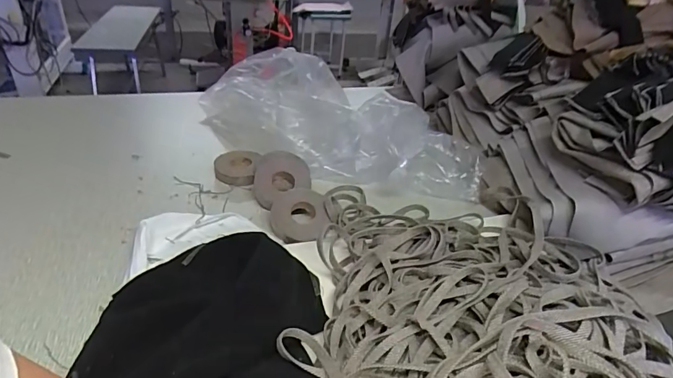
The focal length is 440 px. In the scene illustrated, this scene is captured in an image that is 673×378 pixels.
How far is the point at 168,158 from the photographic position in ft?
2.930

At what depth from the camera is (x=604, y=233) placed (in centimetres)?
59.3

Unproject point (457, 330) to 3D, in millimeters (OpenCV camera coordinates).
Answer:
(127, 149, 460)

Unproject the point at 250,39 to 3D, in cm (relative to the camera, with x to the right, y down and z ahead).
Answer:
(-46.0, -80.3, 233.9)

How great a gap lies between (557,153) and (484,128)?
226mm

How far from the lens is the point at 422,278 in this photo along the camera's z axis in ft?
1.693

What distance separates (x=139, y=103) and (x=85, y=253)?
53.5cm

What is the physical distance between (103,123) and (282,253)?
652 millimetres

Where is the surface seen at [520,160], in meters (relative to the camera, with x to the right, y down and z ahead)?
(0.304, -0.047, 0.724)

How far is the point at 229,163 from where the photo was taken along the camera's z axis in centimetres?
77.3

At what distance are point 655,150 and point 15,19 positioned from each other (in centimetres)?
241.0

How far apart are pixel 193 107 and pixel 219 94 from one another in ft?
0.221

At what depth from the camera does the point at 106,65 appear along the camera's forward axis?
244.6 centimetres

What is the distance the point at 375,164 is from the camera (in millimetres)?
778

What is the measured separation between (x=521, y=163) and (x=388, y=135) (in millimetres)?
225

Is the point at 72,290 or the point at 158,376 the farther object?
the point at 72,290

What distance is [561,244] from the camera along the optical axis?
60.8 cm

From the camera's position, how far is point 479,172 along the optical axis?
74.5 centimetres

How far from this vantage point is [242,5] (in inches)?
89.91

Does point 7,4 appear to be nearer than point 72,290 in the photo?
No

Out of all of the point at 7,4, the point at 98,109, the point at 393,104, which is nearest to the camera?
the point at 393,104

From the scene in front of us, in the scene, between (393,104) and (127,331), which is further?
(393,104)

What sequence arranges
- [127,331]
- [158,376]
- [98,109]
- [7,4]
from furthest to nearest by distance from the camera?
[7,4] > [98,109] > [127,331] > [158,376]
